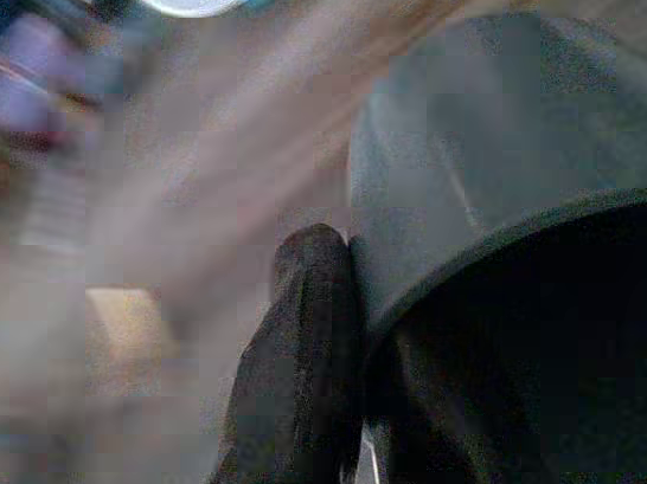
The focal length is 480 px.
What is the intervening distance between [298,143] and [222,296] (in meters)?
0.100

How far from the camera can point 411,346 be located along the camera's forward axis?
0.186 feet

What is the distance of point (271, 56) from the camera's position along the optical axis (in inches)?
13.17

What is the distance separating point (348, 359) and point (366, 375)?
0.010 meters

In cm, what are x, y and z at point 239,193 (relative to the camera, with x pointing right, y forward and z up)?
(-5.4, 30.2, 3.1)

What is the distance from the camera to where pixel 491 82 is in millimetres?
70

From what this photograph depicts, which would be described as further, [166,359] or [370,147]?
[166,359]

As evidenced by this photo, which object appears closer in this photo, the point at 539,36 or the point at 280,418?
the point at 280,418

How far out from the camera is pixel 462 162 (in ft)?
0.203

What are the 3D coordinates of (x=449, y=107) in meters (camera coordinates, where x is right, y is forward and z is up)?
(0.019, 0.071, 0.020)

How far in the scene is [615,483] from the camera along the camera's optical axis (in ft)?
0.247

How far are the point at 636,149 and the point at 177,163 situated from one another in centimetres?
35.7

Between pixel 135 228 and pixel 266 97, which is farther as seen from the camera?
pixel 135 228

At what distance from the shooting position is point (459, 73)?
7.5cm

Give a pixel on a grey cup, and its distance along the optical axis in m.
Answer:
(501, 179), 0.056 m

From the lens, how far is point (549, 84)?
0.066 m

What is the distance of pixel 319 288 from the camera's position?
6.2cm

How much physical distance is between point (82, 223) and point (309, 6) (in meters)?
0.303
